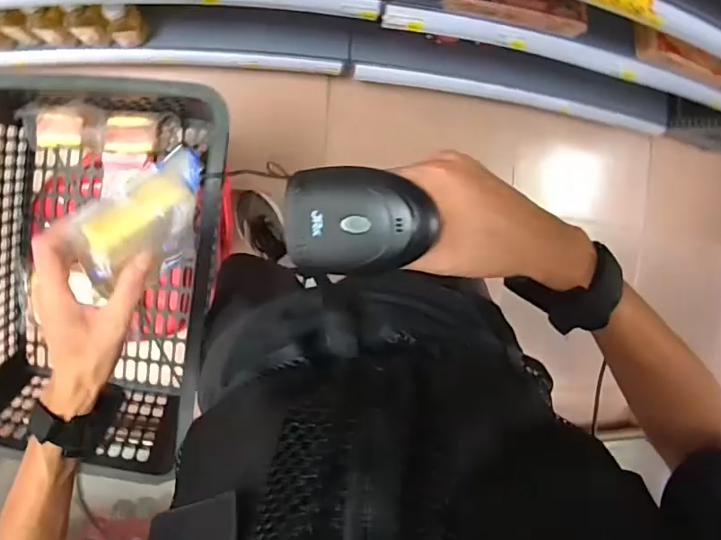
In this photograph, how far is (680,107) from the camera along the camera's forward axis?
1.401 meters

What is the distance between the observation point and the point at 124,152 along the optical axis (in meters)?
0.714

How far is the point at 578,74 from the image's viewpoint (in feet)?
4.284

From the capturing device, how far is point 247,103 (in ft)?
4.146

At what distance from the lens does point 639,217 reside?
1629 millimetres

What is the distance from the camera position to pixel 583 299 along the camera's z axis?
33.1cm

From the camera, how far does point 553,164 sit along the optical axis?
1.548 meters

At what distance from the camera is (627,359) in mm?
334

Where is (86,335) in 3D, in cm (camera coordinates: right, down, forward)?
(-18.9, 4.7, 34.9)

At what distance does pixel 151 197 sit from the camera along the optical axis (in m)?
0.336
